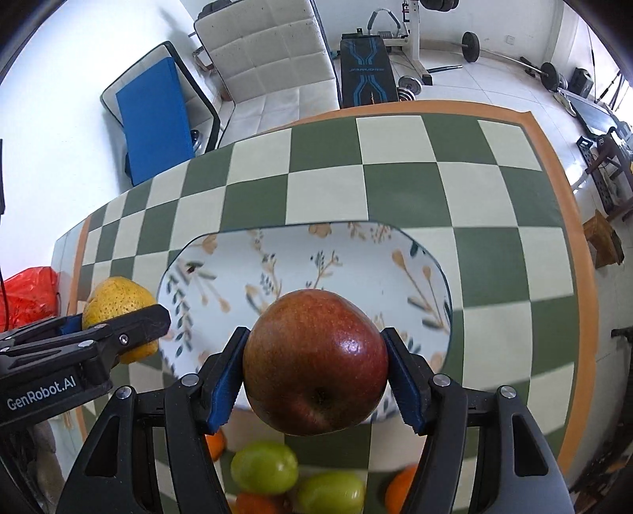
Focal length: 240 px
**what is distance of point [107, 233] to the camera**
32.5 centimetres, roughly.

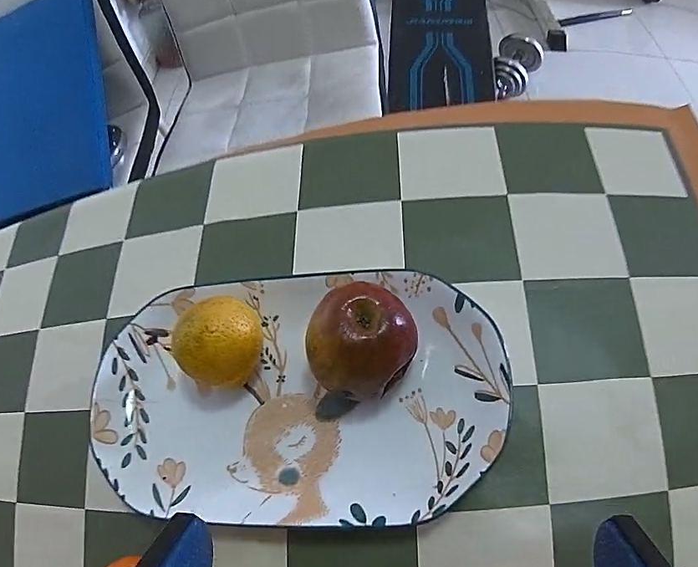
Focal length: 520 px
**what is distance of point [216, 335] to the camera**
28.8 centimetres, roughly.

